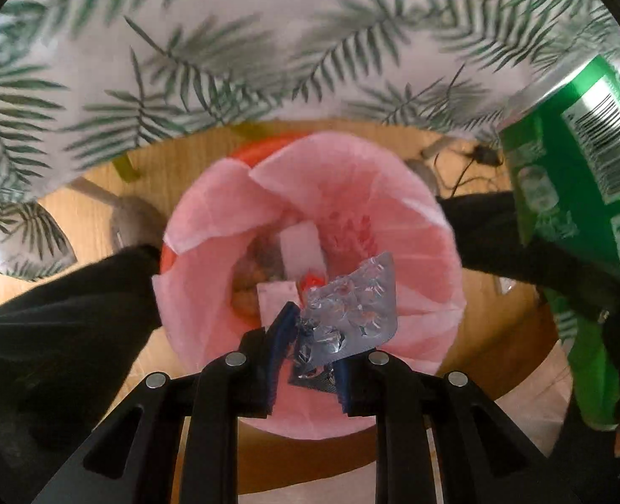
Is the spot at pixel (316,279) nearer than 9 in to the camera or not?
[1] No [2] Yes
1
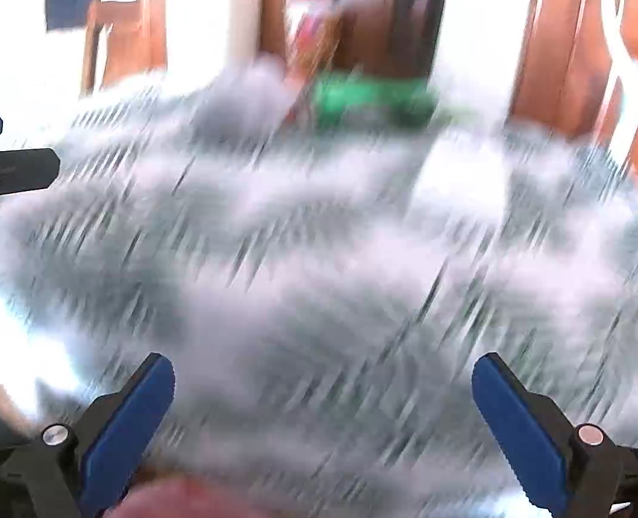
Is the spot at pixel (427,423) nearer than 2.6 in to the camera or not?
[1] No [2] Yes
1
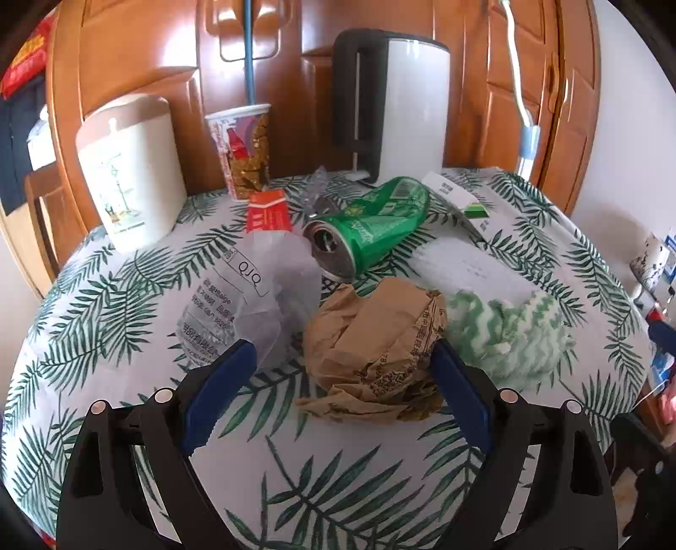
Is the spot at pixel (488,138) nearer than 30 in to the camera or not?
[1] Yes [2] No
1
